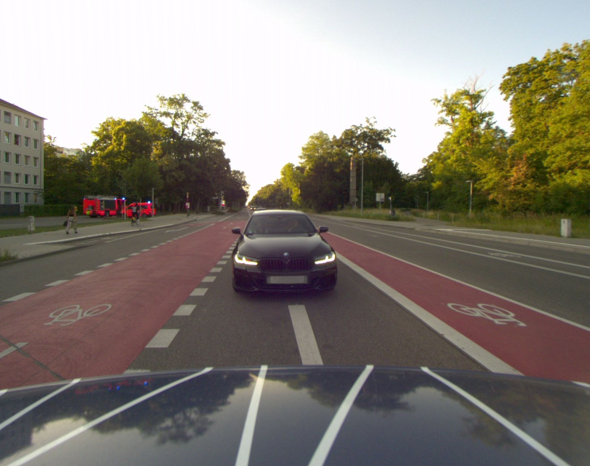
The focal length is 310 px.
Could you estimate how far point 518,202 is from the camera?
3152 cm

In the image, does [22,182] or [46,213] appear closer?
[46,213]

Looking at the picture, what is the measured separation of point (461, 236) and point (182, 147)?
159 ft

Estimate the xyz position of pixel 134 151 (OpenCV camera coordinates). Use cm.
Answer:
(-3077, -1545, 5570)

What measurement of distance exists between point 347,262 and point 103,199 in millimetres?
43869

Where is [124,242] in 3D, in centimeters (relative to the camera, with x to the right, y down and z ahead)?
(-852, 48, 1474)

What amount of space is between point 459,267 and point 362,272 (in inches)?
126

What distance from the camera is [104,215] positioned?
4244 centimetres

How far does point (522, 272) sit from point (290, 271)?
7.13 metres

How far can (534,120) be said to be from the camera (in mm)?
44658

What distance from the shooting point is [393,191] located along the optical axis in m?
62.7

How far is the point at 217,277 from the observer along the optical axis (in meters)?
7.46

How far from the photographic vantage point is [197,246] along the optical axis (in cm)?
1286

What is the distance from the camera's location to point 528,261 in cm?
1099

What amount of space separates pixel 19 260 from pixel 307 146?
73654 millimetres

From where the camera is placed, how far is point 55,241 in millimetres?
14160

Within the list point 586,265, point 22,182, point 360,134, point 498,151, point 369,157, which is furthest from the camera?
point 360,134

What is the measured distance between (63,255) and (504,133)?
6274 cm

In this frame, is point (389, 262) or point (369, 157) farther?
point (369, 157)

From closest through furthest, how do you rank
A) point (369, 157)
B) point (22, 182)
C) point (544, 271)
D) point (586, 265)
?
point (544, 271) < point (586, 265) < point (22, 182) < point (369, 157)

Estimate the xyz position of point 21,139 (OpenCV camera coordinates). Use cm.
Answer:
(-4609, -1555, 4690)

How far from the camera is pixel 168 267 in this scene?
8.58 meters
